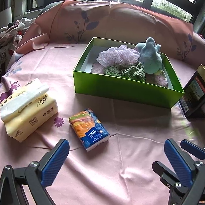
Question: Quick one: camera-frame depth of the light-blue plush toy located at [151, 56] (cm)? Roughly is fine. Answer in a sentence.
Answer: The light-blue plush toy located at [151, 56] is at a depth of 27 cm.

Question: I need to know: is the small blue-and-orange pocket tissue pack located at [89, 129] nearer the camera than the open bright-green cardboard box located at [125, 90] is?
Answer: Yes.

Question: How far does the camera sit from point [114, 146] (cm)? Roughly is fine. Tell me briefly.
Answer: Point [114, 146] appears at a camera distance of 21 cm.

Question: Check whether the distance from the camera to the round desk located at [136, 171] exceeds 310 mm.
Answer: No.

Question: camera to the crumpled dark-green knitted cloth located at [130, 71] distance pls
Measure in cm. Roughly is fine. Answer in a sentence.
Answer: Looking through the camera, the crumpled dark-green knitted cloth located at [130, 71] is about 25 cm away.

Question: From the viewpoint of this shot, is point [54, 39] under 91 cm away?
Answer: Yes.

